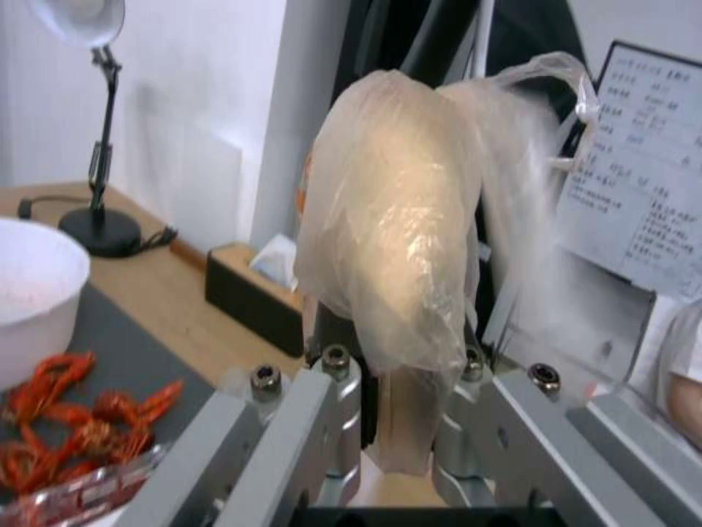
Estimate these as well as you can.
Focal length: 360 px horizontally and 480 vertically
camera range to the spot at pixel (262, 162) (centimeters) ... 74.2
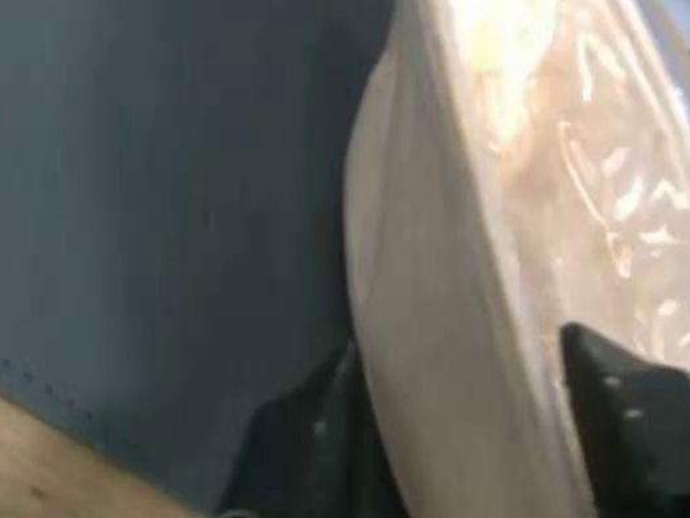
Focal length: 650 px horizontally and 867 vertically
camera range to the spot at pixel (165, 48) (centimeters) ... 15.0
